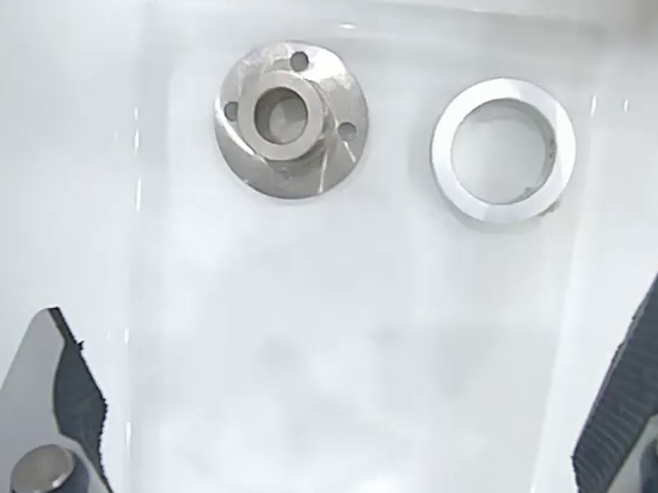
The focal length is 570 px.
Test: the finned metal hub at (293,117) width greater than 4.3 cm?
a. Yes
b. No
a
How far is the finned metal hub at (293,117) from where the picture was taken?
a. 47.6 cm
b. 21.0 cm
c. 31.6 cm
b
